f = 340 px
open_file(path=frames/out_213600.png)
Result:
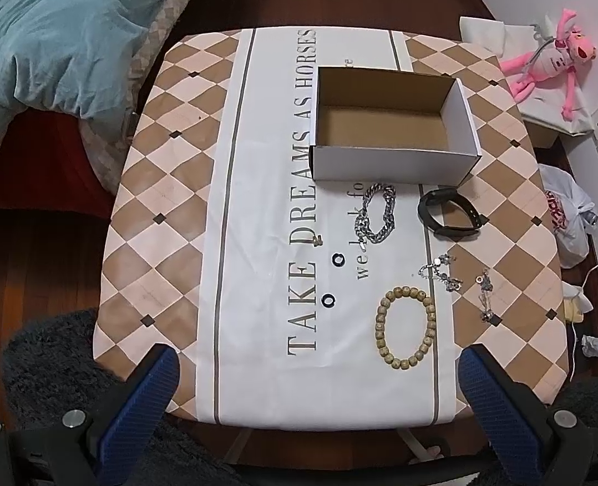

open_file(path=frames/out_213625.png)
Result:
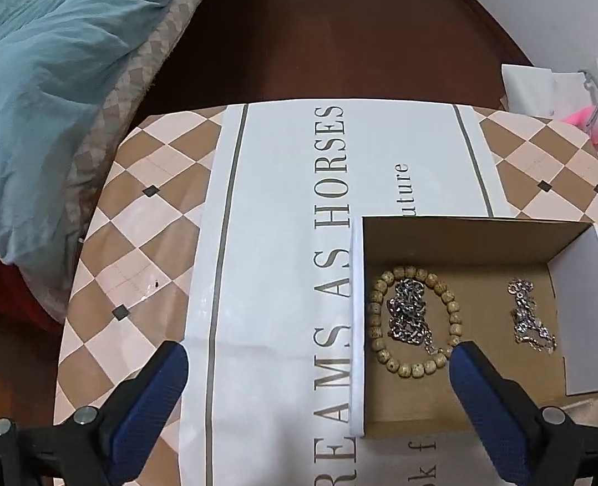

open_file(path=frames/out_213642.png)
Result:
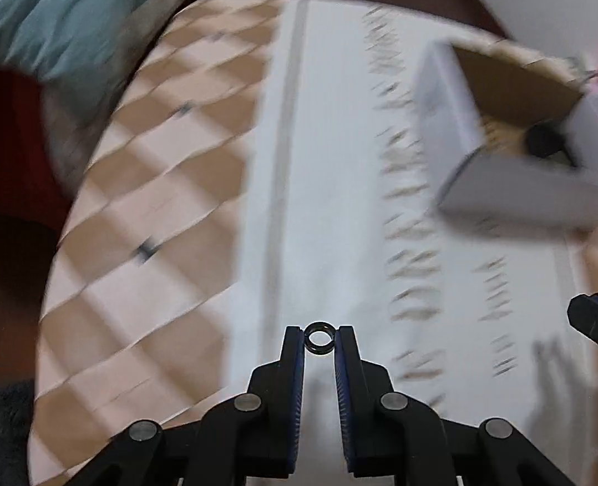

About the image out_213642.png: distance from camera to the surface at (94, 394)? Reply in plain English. The surface at (94, 394) is at a depth of 16.0 cm.
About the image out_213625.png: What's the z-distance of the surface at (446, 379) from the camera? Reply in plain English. Judging by eye, the surface at (446, 379) is 20.5 cm from the camera.
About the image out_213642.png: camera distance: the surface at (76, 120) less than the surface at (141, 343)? No.
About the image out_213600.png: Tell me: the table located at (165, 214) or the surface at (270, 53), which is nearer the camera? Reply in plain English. Comparing the table located at (165, 214) and the surface at (270, 53), the smaller distance from the camera belongs to the table located at (165, 214).
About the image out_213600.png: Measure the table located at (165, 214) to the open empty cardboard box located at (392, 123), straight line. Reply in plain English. A string stretched from the table located at (165, 214) to the open empty cardboard box located at (392, 123) would measure 30.3 cm.
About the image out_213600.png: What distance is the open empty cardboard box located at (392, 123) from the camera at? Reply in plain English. The estimated depth of the open empty cardboard box located at (392, 123) from the camera is 40.7 cm.
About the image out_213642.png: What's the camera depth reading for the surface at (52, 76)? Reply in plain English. Judging by eye, the surface at (52, 76) is 23.0 cm from the camera.
